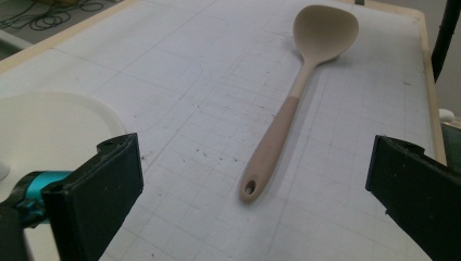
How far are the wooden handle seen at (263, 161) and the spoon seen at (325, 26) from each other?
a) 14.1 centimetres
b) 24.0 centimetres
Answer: b)
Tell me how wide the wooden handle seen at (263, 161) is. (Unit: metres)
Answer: 0.020 metres
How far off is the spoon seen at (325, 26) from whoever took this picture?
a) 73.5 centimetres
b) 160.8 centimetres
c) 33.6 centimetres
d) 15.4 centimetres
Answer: c)
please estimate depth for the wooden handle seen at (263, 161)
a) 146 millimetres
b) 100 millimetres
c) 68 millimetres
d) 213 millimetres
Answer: d)
